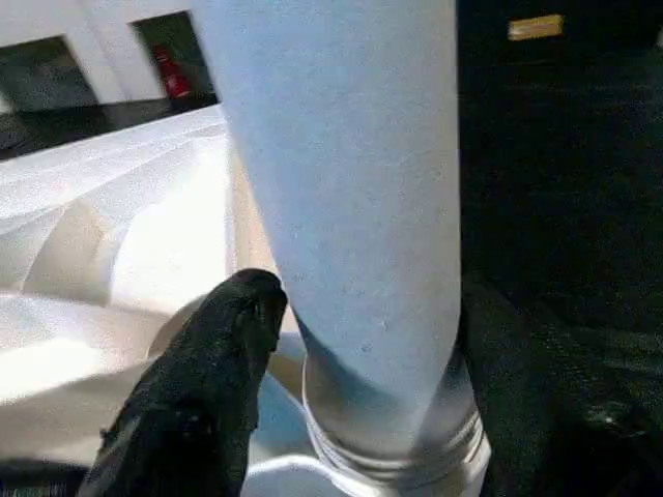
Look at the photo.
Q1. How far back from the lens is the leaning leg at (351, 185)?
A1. The leaning leg at (351, 185) appears at a camera distance of 65 millimeters.

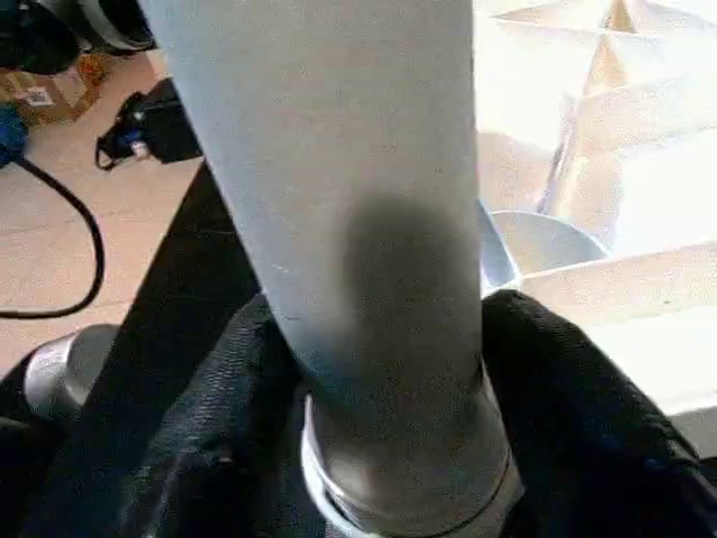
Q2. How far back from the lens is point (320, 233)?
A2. Point (320, 233) appears at a camera distance of 66 millimeters.

